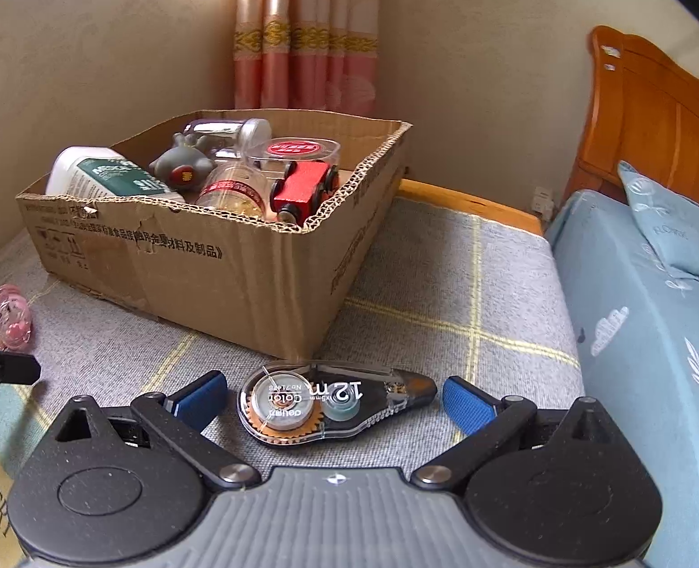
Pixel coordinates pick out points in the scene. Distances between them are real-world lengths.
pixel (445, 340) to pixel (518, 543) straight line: 15 cm
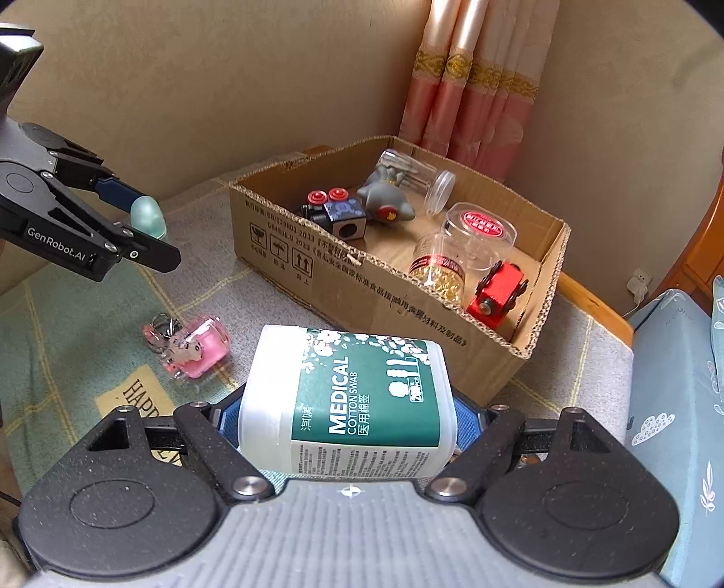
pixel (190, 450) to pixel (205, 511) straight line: 3 cm
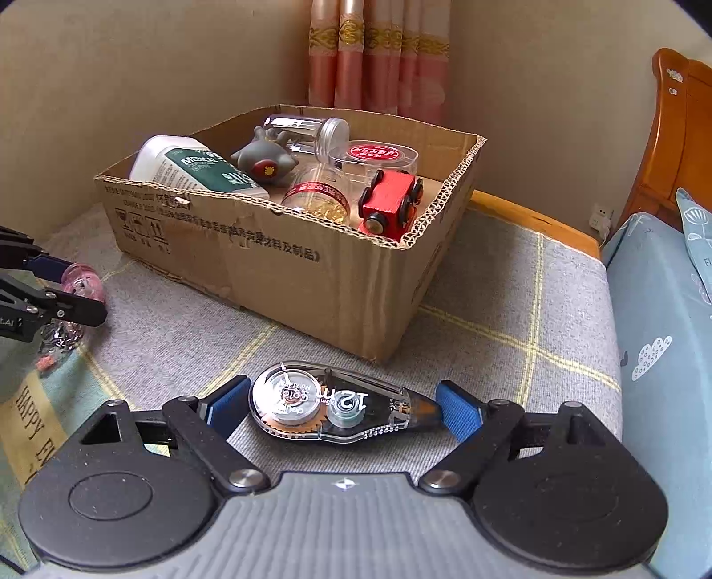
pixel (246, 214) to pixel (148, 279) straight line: 14 cm
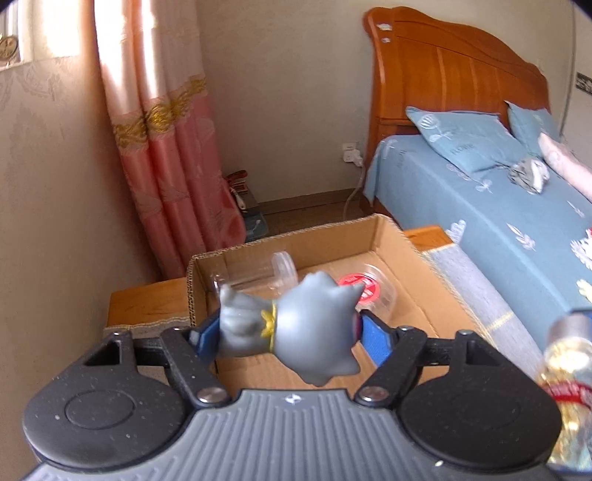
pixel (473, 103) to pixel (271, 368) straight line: 155 cm
